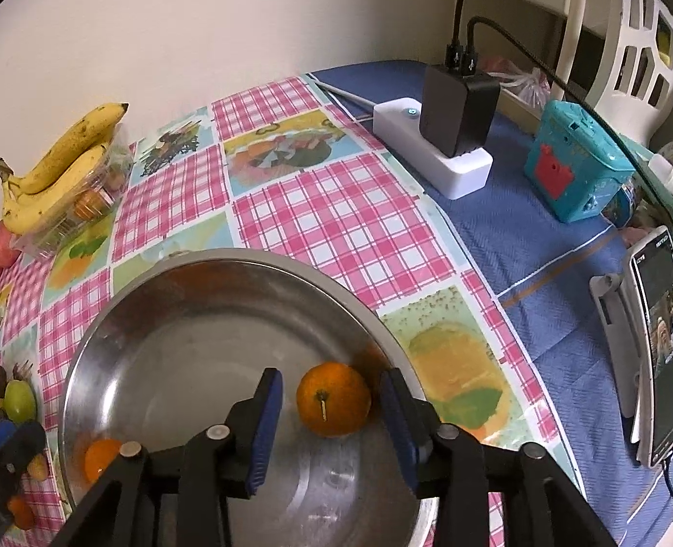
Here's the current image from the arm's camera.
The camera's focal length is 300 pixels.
Query: I want to know how far the surface at (374,454) is from the camera.
Result: 13.0cm
Query: Is the surface at (252,135) further back in the scene than the surface at (440,455)? Answer yes or no.
Result: yes
Query: Distance of the surface at (332,405) from the lens?
Result: 12.4cm
